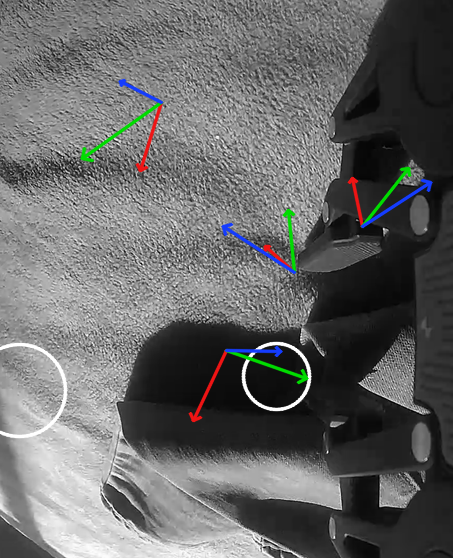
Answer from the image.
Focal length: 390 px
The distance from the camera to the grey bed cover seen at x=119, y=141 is 15.6 centimeters.
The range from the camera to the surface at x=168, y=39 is 12.8 centimeters.
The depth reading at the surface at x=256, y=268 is 16.4 centimeters.
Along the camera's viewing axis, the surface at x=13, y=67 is 15.1 centimeters out.
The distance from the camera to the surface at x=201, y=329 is 18.8 centimeters.
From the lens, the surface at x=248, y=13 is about 11.6 centimeters away.
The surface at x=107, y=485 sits 26.8 centimeters from the camera.
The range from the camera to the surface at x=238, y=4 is 11.5 centimeters.
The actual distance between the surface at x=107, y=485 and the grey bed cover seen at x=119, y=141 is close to 25.4 centimeters.
